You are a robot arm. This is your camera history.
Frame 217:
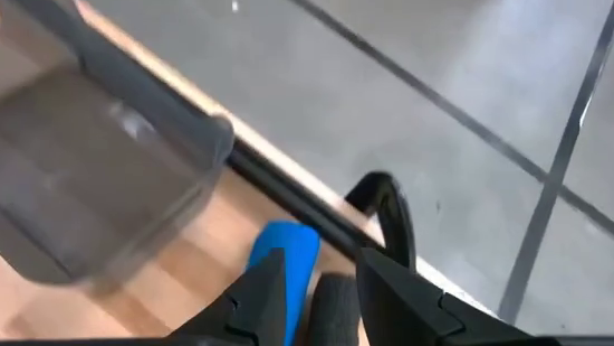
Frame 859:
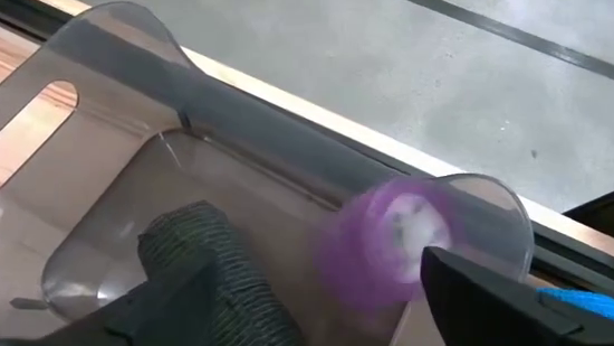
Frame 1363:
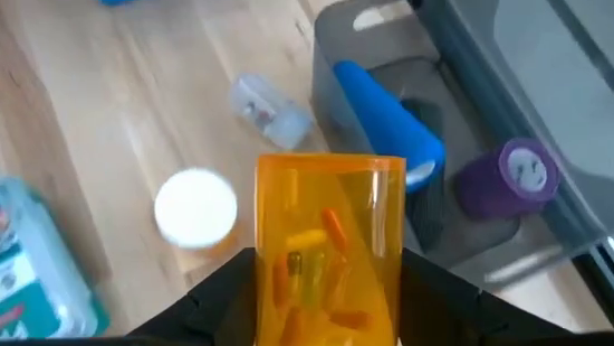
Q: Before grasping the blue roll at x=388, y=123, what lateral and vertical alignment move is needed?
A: right by 5 cm; up by 2 cm
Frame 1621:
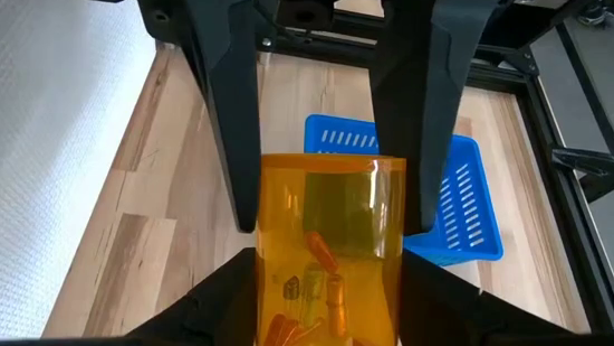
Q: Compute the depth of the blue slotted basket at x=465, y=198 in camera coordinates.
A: 31 cm
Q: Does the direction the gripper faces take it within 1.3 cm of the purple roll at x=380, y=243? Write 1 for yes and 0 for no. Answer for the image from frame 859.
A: 0
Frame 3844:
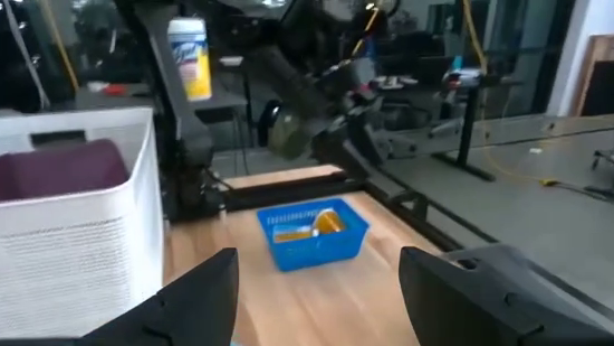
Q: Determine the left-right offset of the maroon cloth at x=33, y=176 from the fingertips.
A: left by 29 cm
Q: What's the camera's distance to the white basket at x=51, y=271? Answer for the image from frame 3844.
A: 29 cm
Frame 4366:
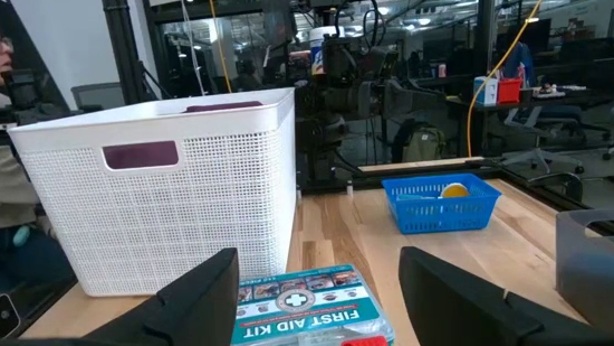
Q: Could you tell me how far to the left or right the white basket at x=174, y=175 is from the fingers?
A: left by 14 cm
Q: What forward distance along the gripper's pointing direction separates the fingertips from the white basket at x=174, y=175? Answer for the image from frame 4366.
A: 27 cm
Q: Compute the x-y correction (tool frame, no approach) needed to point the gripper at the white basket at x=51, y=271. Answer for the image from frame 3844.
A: left by 21 cm; down by 10 cm
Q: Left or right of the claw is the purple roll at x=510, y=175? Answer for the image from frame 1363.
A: right
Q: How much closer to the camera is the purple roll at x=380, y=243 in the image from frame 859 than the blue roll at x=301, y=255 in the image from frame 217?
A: 11 cm
